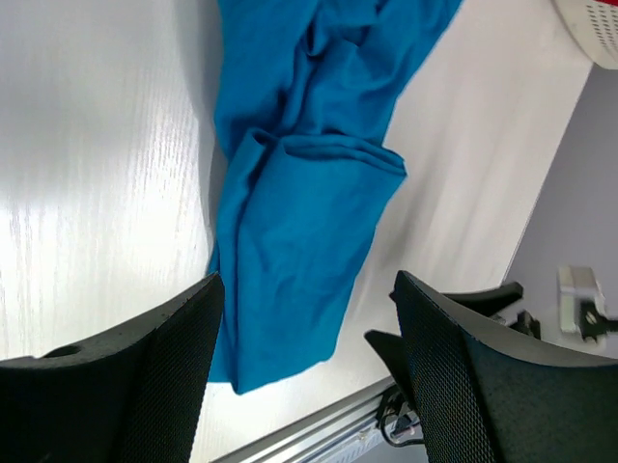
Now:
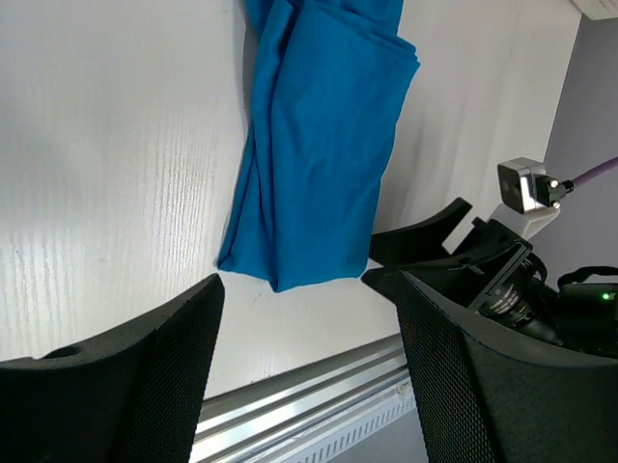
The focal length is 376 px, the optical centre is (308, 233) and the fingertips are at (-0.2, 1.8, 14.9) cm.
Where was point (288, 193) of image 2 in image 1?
[253, 309]
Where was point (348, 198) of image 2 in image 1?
[318, 305]
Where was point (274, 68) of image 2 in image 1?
[243, 198]
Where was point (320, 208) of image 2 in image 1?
[287, 318]
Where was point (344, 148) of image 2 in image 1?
[317, 259]
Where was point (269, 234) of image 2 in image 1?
[232, 345]
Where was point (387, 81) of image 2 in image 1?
[369, 196]
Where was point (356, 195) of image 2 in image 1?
[327, 300]
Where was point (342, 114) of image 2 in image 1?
[317, 231]
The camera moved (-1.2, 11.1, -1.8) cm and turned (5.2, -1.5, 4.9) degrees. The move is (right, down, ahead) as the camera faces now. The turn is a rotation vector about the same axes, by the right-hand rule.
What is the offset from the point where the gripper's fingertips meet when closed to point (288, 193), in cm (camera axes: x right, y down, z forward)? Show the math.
In image 1: (253, 309)
Lens distortion: small
Corrected for the turn = (253, 309) rotated by (-5.2, 1.5, -4.9) degrees = (270, 349)
Parallax in y = 349 - 193 = 156 px
Pixels from centre = 349 - 233 = 116 px
Depth = (focal length * move down - pixels from centre * move ahead) / parallax = (376 * 11.1 - 116 * (-1.8)) / 156 = (4173.6 - (-208.8)) / 156 = 4382.4 / 156 = 28.1 cm
Right of the camera = (x - centre x) * depth / focal length = (288 - 308) * 28.1 / 376 = -1.5 cm
Down from the camera = (y - centre y) * depth / focal length = (193 - 233) * 28.1 / 376 = -3.0 cm
Offset = (right, down, depth) - fingertips = (-1.5, -3.0, 28.1) - (-0.2, 1.8, 14.9) = (-1.3, -4.8, 13.2) cm
Between the fingers? no
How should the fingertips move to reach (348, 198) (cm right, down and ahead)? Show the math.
In image 1: (318, 305)
Lens distortion: small
Corrected for the turn = (318, 305) rotated by (-5.2, 1.5, -4.9) degrees = (336, 340)
Parallax in y = 340 - 198 = 142 px
Pixels from centre = 340 - 233 = 107 px
Depth = (focal length * move down - pixels from centre * move ahead) / parallax = (376 * 11.1 - 107 * (-1.8)) / 142 = (4173.6 - (-192.6)) / 142 = 4366.2 / 142 = 30.7 cm
Right of the camera = (x - centre x) * depth / focal length = (348 - 308) * 30.7 / 376 = 3.3 cm
Down from the camera = (y - centre y) * depth / focal length = (198 - 233) * 30.7 / 376 = -2.9 cm
Offset = (right, down, depth) - fingertips = (3.3, -2.9, 30.7) - (-0.2, 1.8, 14.9) = (3.5, -4.7, 15.8) cm
Between the fingers? no
